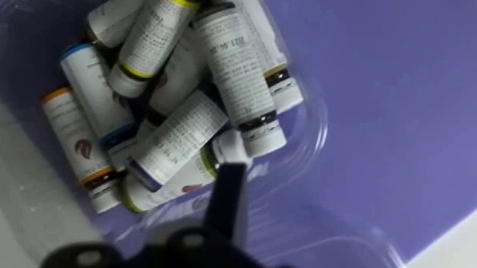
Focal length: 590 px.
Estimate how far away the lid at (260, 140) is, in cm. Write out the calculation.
True size ≈ 2.1 cm
Edges: (244, 146), (283, 133)
Size in pixels = √((283 - 244)² + (146 - 133)²) = 41 px
Distance from the camera = focal length × true size / size in pixels = 590 × 2.1 / 41 = 30.2 cm
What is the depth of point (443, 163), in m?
0.317
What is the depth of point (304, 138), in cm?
33.4
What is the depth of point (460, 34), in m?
0.309
